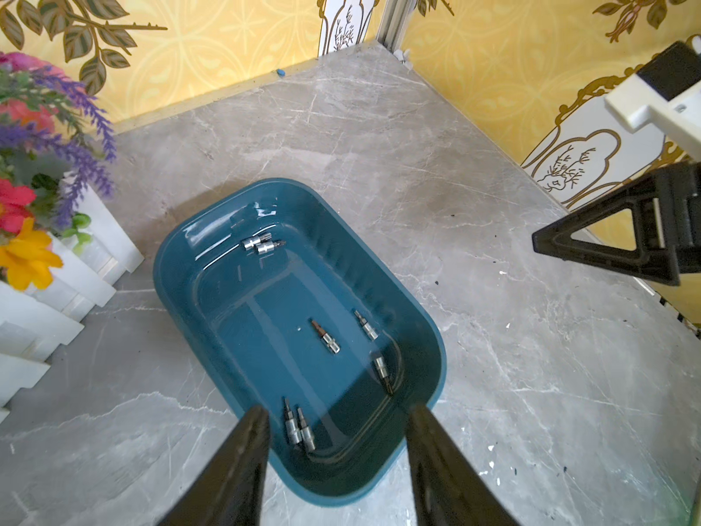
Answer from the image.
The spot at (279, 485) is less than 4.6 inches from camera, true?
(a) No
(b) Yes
a
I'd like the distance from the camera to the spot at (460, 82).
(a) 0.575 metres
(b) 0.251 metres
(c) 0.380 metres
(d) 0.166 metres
a
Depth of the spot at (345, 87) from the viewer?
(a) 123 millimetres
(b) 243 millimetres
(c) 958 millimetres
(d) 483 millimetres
d
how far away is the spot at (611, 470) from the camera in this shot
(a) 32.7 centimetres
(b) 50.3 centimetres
a
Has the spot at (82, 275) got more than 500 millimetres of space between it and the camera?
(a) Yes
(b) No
b
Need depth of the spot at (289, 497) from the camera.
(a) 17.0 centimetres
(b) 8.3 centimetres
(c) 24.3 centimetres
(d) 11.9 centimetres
c
